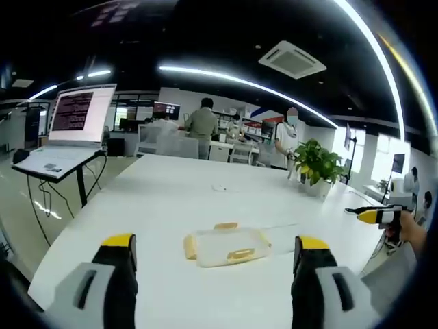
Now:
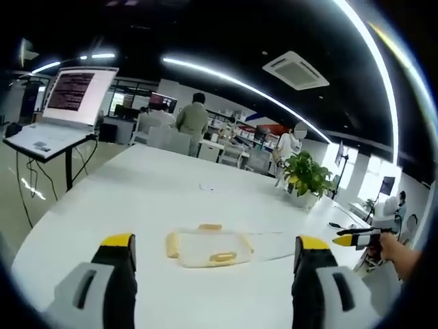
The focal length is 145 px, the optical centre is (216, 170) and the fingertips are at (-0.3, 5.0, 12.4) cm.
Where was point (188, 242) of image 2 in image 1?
[204, 243]
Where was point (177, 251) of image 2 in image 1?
[195, 253]
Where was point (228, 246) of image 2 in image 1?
[245, 243]
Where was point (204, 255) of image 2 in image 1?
[222, 254]
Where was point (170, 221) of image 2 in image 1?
[186, 225]
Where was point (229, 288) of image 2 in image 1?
[248, 283]
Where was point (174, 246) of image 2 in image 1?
[192, 248]
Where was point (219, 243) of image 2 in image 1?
[235, 241]
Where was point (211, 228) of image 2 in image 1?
[227, 227]
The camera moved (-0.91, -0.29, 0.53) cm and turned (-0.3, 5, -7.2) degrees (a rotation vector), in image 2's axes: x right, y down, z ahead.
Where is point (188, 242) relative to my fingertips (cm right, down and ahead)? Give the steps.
Same point in image 1: (204, 243)
Lens distortion: small
With the camera's turn undone = (204, 243) rotated by (0.3, -5, 7.2) degrees = (182, 240)
Disparity in x = 182 - 188 = -6 px, too small to triangulate
Depth by eye ~ 29.4 cm
Right of the camera ~ -6.3 cm
Down from the camera ~ 16.3 cm
From the fingertips = (right, down, depth) - fingertips = (-6.3, 16.3, 29.4) - (-0.3, 5.0, 12.4) = (-6.0, 11.3, 17.0) cm
Would closing now pinch that exact spot? no
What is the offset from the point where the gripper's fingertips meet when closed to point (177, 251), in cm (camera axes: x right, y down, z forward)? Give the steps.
Same point in image 1: (195, 253)
Lens distortion: too large to triangulate
Depth by eye ~ 24.9 cm
Right of the camera ~ -7.7 cm
Down from the camera ~ 16.3 cm
From the fingertips = (right, down, depth) - fingertips = (-7.7, 16.3, 24.9) - (-0.3, 5.0, 12.4) = (-7.4, 11.3, 12.5) cm
Would closing now pinch that exact spot? no
